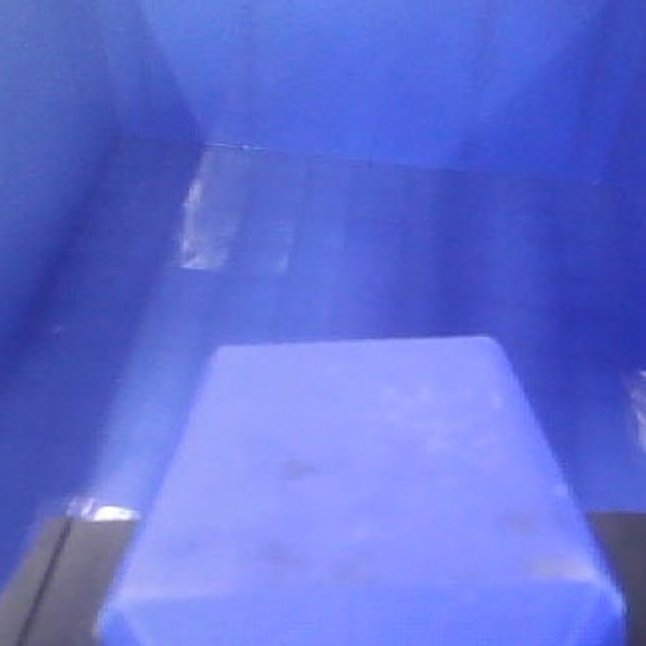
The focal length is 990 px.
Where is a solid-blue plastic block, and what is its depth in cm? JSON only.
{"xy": [365, 587], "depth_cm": 7.4}
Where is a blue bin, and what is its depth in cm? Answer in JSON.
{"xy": [192, 116], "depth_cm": 60.0}
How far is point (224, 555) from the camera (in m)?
0.08
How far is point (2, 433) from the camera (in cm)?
46.1
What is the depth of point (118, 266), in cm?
54.3
